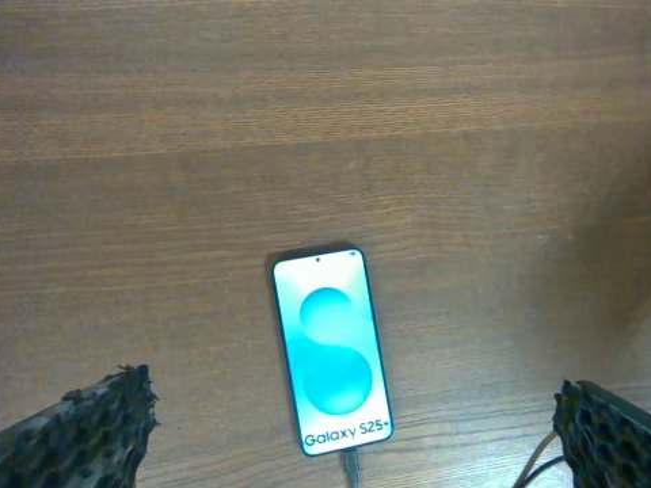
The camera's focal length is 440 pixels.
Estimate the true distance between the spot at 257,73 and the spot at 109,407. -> Going straight from the spot at 257,73 to the spot at 109,407 covers 33.4cm.
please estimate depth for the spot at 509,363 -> Along the camera's viewing axis, the spot at 509,363 is 37.1cm out.
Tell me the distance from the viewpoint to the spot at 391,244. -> The camera sees the spot at 391,244 at a depth of 37.0cm.
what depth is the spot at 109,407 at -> The scene depth at the spot at 109,407 is 8.4cm.
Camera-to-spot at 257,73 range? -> In camera coordinates, the spot at 257,73 has a depth of 37.1cm.
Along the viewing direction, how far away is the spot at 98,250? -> Measured from the camera, the spot at 98,250 is 35.4cm away.
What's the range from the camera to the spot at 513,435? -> Relative to the camera, the spot at 513,435 sits at a depth of 36.8cm.
